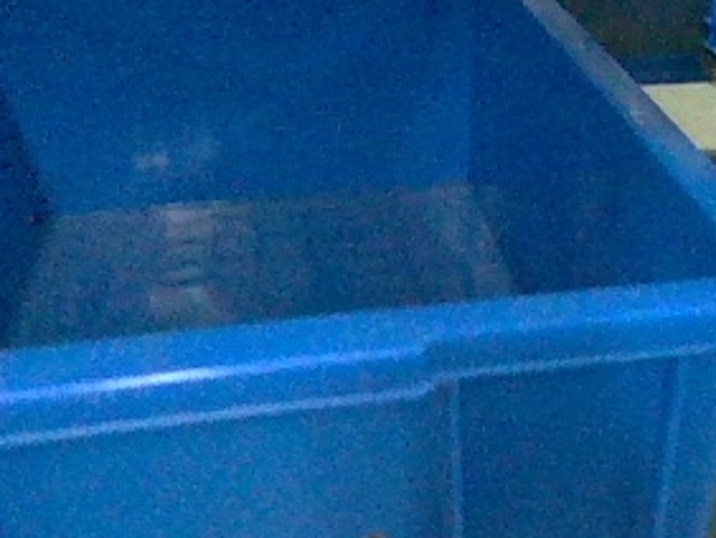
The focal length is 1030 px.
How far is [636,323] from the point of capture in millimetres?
272

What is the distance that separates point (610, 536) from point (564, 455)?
4.5cm

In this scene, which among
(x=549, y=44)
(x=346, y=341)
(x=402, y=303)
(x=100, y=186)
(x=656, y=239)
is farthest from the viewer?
(x=100, y=186)

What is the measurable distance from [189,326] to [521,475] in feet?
1.176

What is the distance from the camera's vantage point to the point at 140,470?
28.6 cm

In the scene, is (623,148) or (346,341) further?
(623,148)

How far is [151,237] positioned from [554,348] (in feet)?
1.626

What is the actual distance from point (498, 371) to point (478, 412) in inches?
0.72

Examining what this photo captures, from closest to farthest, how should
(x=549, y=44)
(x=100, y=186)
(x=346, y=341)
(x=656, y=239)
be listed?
1. (x=346, y=341)
2. (x=656, y=239)
3. (x=549, y=44)
4. (x=100, y=186)

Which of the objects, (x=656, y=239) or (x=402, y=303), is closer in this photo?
(x=656, y=239)

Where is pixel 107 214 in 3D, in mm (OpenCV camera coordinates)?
(-174, -37, 763)

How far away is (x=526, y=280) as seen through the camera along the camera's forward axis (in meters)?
0.607

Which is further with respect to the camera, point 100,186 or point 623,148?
point 100,186

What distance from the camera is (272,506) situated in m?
0.297

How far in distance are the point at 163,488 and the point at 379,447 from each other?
0.061m

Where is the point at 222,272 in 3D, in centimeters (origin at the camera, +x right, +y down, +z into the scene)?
(-8.6, 0.4, 68.0)

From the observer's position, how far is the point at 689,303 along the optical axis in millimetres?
276

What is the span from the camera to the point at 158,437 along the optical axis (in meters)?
0.281

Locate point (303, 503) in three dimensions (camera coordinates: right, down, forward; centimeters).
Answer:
(-1.6, 6.8, 29.7)

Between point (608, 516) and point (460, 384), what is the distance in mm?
82

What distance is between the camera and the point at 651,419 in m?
0.298

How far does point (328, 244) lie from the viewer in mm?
699

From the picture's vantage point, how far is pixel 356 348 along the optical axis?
0.879 ft
